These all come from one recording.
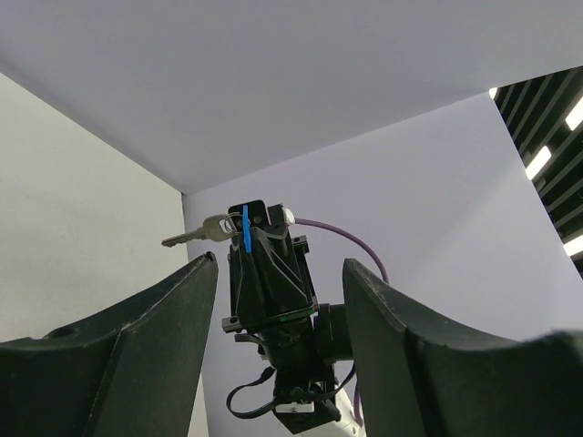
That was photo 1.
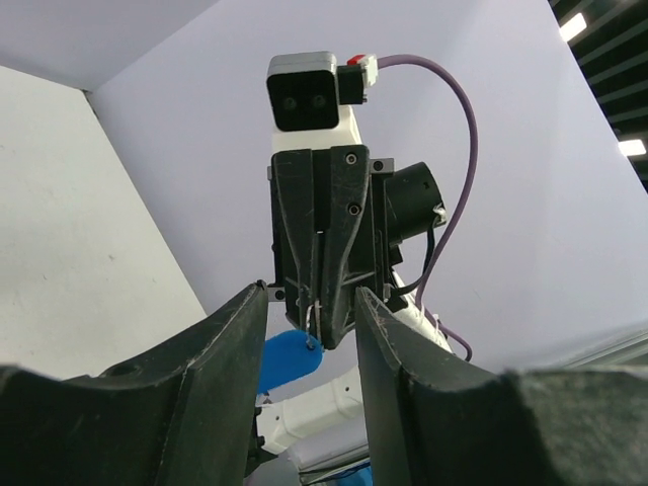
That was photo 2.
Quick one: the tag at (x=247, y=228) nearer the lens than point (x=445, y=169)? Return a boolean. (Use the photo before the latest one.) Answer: True
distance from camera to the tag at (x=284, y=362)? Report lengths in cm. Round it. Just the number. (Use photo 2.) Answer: 16
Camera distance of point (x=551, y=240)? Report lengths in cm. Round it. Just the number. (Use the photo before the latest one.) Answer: 83
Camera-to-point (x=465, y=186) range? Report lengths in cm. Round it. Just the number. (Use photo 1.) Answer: 93
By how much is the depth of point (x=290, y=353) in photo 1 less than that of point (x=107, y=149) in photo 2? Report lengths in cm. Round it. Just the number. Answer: 51
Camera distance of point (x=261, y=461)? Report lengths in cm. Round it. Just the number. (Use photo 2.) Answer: 62
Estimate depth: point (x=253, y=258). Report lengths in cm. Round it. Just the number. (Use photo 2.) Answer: 92
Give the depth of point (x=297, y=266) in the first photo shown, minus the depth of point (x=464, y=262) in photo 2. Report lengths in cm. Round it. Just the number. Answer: -54
